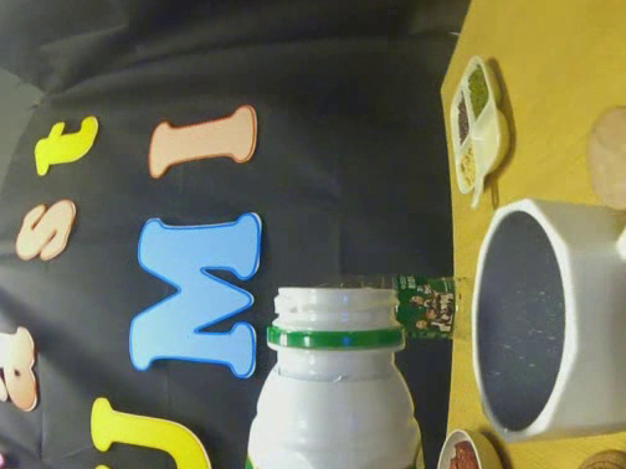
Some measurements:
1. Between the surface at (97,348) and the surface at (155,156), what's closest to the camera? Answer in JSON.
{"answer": "surface at (97,348)"}
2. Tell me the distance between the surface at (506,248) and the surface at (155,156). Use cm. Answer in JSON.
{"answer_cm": 97.1}
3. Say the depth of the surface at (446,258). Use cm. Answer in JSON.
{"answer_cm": 75.2}
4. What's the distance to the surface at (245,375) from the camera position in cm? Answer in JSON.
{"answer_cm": 71.8}
